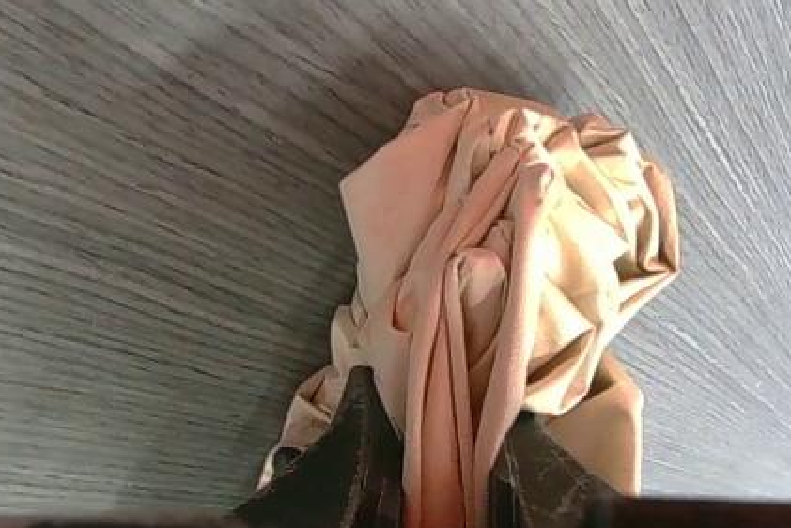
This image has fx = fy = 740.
Is the fabric at pixel (515, 226) rightward of where the gripper currently is? Yes or no?
Answer:
yes
Camera distance of the fabric at pixel (515, 226)?
Answer:
Roughly 11.4 cm from the viewpoint.
